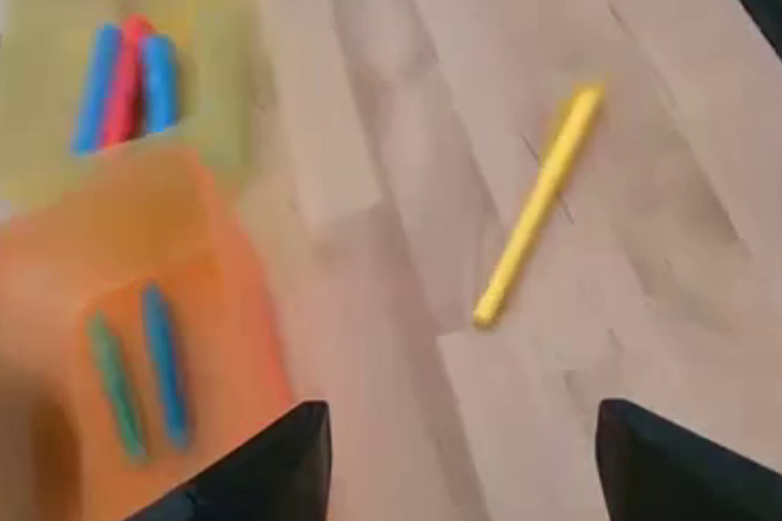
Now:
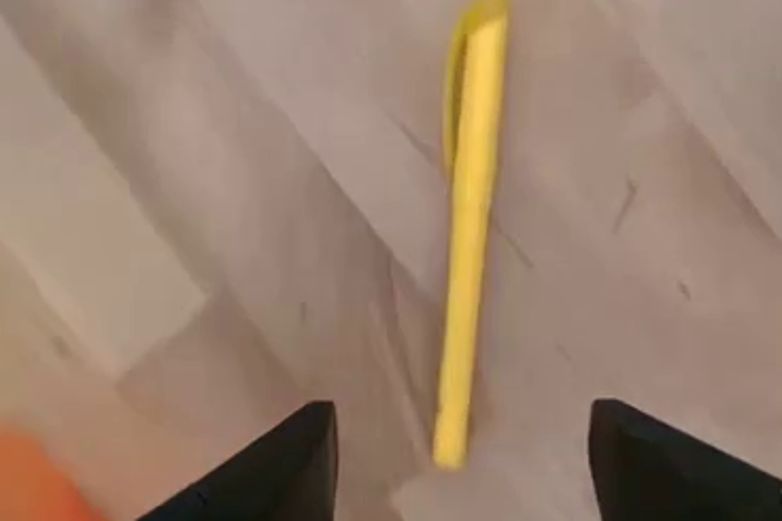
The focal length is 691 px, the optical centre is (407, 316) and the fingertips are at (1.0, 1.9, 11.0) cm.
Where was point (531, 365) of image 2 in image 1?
[555, 283]
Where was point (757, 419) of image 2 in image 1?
[703, 363]
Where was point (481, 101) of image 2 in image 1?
[572, 130]
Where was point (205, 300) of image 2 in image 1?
[379, 200]
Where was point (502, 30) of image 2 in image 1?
[596, 97]
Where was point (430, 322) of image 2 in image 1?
[501, 241]
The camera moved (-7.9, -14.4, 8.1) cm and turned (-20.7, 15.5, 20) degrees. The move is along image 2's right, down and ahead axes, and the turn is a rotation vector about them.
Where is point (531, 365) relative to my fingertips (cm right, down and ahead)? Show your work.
Same point in image 1: (555, 283)
Lens distortion: small
Without the rotation = (555, 283) rotated by (20.7, -15.5, -20) degrees = (304, 3)
Disparity in y = 3 - 365 = -362 px
Pixels from centre = 3 - 316 = -313 px
Depth = (focal length * move down - pixels from centre * move ahead) / disparity = (691 * (-14.4) - (-313) * 8.1) / (-362) = (-9950.4 - (-2535.3)) / (-362) = -7415.1 / (-362) = 20.5 cm
Right of the camera = (x - centre x) * depth / focal length = (531 - 407) * 20.5 / 691 = 3.7 cm
Down from the camera = (y - centre y) * depth / focal length = (365 - 316) * 20.5 / 691 = 1.5 cm
From the fingertips = (right, down, depth) - fingertips = (3.7, 1.5, 20.5) - (1.0, 1.9, 11.0) = (2.7, -0.4, 9.5) cm
Would closing now pinch that exact spot? no
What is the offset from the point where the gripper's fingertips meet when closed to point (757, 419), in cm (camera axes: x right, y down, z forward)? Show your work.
Same point in image 1: (703, 363)
Lens distortion: small
Without the rotation = (703, 363) rotated by (20.7, -15.5, -20) degrees = (468, 44)
Disparity in y = 44 - 419 = -375 px
Pixels from centre = 44 - 316 = -272 px
Depth = (focal length * move down - pixels from centre * move ahead) / disparity = (691 * (-14.4) - (-272) * 8.1) / (-375) = (-9950.4 - (-2203.2)) / (-375) = -7747.2 / (-375) = 20.7 cm
Right of the camera = (x - centre x) * depth / focal length = (757 - 407) * 20.7 / 691 = 10.5 cm
Down from the camera = (y - centre y) * depth / focal length = (419 - 316) * 20.7 / 691 = 3.1 cm
From the fingertips = (right, down, depth) - fingertips = (10.5, 3.1, 20.7) - (1.0, 1.9, 11.0) = (9.5, 1.2, 9.7) cm
Would closing now pinch that exact spot? no
